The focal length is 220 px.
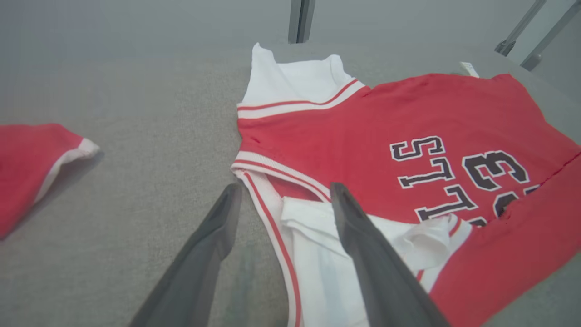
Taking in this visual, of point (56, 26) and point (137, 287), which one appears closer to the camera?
point (137, 287)

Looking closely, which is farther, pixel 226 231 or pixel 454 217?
pixel 454 217

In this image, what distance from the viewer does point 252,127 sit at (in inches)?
8.03

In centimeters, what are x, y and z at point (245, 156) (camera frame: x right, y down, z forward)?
(-3.8, -1.3, 18.2)

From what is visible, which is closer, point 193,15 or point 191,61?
point 191,61

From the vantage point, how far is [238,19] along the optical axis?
53.5cm

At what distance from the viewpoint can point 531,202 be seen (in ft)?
0.613

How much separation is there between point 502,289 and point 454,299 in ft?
0.137

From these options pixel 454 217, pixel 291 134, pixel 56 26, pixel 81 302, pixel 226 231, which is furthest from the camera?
pixel 56 26

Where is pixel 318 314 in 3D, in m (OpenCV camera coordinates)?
(0.016, 0.085, 0.131)

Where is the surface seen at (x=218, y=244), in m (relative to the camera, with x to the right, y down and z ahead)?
(-0.025, 0.024, 0.075)

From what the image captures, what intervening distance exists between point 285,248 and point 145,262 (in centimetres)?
9.1

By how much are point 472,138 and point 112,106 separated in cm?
38.1

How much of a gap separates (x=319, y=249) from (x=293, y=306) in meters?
0.038

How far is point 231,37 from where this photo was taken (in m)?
0.560

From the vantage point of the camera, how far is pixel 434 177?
0.202 metres

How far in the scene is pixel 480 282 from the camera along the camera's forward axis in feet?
0.487

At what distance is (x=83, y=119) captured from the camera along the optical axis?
204mm

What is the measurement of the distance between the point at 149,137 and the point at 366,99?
22.3 centimetres

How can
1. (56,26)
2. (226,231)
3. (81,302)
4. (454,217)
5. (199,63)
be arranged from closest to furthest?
(226,231)
(81,302)
(454,217)
(199,63)
(56,26)

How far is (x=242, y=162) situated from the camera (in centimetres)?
17.8

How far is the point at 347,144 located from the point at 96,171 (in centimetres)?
21.5

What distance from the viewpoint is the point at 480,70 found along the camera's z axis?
37.1 cm
